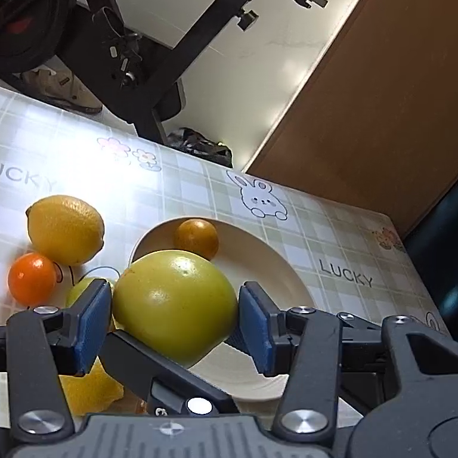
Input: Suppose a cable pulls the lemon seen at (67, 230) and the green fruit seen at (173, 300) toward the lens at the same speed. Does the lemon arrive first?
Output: No.
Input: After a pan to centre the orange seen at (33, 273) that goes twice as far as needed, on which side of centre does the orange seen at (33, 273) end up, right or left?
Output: Right.
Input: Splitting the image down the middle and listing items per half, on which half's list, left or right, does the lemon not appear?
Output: Right.
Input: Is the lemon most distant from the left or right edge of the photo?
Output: Right.
